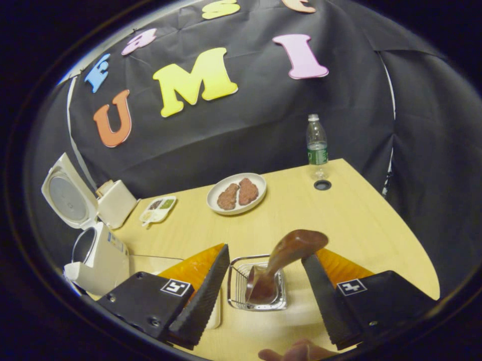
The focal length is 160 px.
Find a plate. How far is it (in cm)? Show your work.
Location: (257, 179)
Opposite edges: (207, 204), (266, 184)
Apparent size = sqrt((266 - 207)**2 + (204 - 184)**2) = 62 px
True size ~ 19.7 cm
Distance = focal length * true size / apparent size = 160 * 19.7 / 62 = 50.8 cm
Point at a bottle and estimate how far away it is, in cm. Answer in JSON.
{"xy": [315, 134], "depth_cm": 40.6}
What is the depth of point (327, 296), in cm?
6.8
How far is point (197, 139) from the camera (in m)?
0.60
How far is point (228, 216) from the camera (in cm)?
42.3
